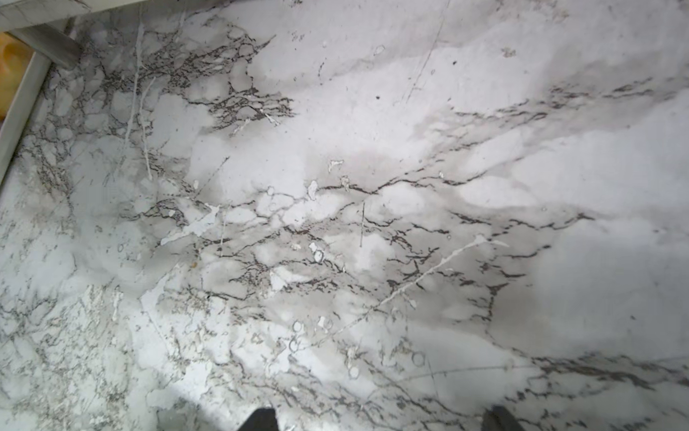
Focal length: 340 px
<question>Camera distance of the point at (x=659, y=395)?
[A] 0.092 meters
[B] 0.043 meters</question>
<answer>A</answer>
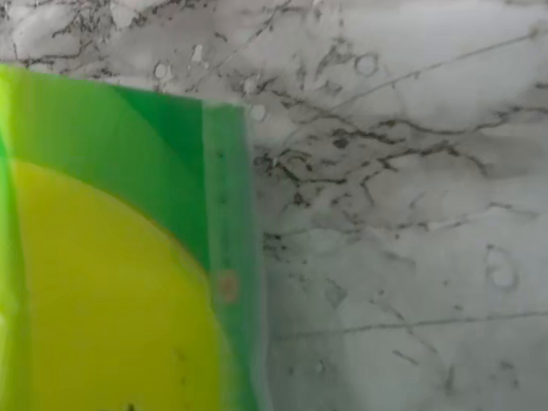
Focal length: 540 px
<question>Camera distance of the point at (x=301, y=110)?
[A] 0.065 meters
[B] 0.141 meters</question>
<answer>B</answer>
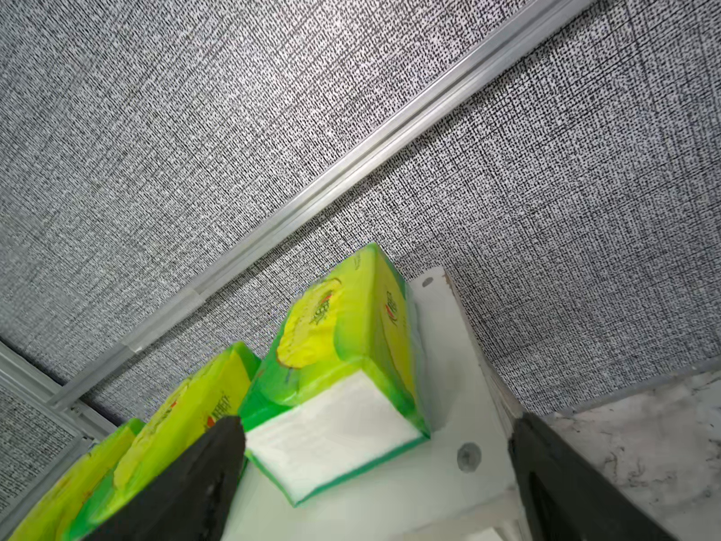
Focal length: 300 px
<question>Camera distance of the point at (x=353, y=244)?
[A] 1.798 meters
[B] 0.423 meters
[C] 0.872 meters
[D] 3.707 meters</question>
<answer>B</answer>
